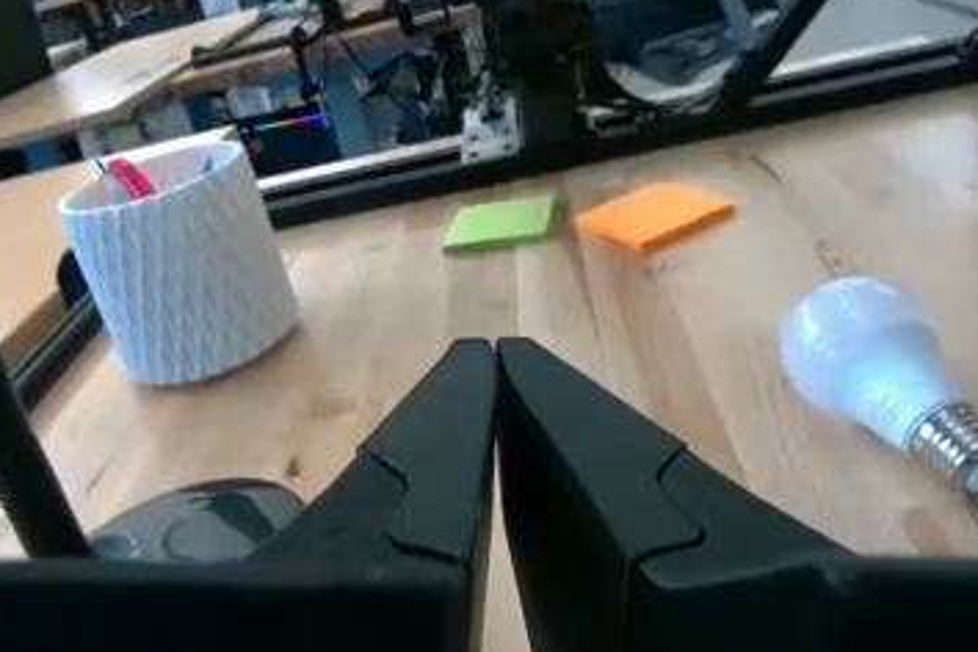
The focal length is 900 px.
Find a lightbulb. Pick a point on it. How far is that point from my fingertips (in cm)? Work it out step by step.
Where the fingertips would meet: at (503, 379), depth ≈ 11.0 cm
Lightbulb: at (866, 366), depth ≈ 33.5 cm
Ahead = object depth - fingertip depth = 33.5 - 11.0 = 22.5 cm
Right of the fingertips ≈ 15.8 cm
Down from the fingertips ≈ 3.5 cm
Distance = sqrt(ahead^2 + right^2 + down^2) = sqrt(22.5^2 + 15.8^2 + 3.5^2) = 27.7 cm
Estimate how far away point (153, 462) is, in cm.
47.3
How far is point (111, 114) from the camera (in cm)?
203.5
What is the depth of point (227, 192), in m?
0.523
